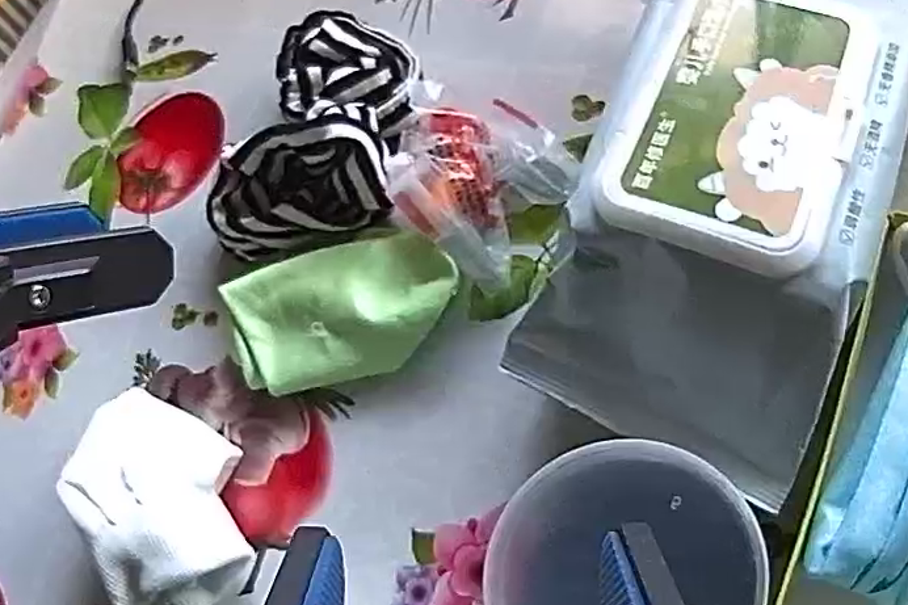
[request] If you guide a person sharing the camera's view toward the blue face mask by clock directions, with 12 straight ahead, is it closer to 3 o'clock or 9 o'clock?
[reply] 3 o'clock
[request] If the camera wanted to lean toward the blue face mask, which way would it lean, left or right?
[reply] right
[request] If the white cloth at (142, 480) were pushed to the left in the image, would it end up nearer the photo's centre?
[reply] no
